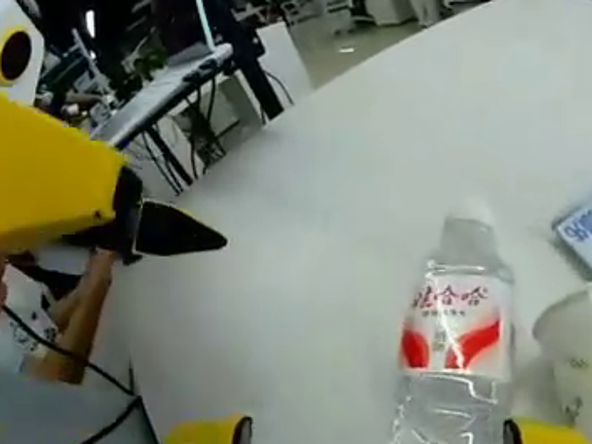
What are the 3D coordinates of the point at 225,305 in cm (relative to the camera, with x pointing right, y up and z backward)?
(-6.2, -7.0, -29.4)

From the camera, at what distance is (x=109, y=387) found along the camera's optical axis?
293 millimetres

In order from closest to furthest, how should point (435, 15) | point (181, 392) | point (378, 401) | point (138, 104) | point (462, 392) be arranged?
point (462, 392) < point (378, 401) < point (181, 392) < point (138, 104) < point (435, 15)

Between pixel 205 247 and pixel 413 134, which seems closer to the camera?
pixel 205 247

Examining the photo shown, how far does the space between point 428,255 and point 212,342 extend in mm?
182

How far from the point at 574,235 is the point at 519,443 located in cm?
16.3

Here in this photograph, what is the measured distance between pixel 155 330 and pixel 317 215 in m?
0.196

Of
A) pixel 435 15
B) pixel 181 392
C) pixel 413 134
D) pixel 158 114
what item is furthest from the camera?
pixel 435 15

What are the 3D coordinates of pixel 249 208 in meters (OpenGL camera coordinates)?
(-0.052, 0.015, -0.388)

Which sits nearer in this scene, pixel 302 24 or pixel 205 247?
pixel 205 247

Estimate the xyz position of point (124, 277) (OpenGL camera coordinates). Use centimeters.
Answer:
(-23.4, -6.5, -43.4)

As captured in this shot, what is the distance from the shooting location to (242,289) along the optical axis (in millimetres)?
298

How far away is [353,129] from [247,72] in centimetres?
28.7

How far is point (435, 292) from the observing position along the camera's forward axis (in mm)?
147

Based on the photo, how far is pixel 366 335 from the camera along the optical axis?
0.210 m

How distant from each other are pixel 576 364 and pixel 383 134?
32.0 cm

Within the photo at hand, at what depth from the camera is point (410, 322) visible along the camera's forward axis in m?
0.148

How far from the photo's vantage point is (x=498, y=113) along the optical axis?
317 mm

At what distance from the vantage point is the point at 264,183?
41.4 centimetres

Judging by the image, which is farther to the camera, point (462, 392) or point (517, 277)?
point (517, 277)

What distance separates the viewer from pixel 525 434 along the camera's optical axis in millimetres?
70

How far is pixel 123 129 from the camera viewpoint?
0.397 meters

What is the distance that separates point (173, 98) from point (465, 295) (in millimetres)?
402
